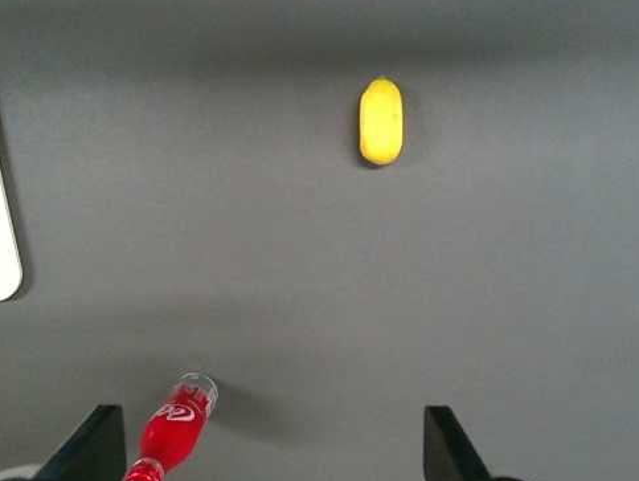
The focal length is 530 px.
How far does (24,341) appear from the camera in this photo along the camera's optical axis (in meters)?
0.602

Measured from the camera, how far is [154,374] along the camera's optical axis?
609mm

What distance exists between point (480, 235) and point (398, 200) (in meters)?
0.099

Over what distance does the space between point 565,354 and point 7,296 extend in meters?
0.638

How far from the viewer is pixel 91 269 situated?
23.17 inches

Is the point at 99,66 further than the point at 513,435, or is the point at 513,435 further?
the point at 513,435

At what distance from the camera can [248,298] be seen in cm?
59.5

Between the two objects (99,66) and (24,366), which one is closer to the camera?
(99,66)

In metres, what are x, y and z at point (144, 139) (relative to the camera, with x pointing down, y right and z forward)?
(-0.110, -0.191, 0.568)

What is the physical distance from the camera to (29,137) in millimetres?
567

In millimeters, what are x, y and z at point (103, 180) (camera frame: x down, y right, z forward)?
(-66, -239, 574)

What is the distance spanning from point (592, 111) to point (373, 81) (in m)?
0.237

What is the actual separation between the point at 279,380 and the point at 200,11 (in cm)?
41.6

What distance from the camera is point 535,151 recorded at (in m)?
0.573

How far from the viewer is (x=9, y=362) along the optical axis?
60.6cm

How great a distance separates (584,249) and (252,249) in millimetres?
367

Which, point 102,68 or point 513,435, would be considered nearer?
point 102,68

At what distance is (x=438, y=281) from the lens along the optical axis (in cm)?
59.4

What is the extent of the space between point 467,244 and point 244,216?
25.0cm

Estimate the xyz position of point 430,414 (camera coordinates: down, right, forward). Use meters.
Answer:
(0.045, 0.029, 0.137)

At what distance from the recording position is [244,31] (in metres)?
0.552
